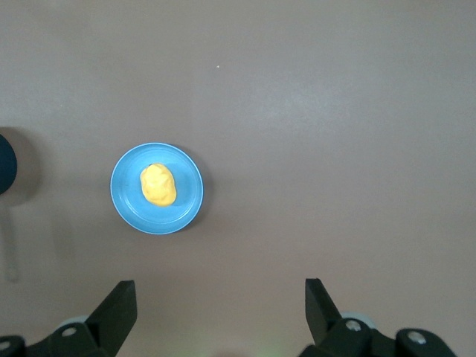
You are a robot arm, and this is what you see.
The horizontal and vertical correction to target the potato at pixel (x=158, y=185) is 14.6 centimeters to the left and 0.0 centimeters up.
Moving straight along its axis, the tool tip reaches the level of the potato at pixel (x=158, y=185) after 41.4 centimeters.
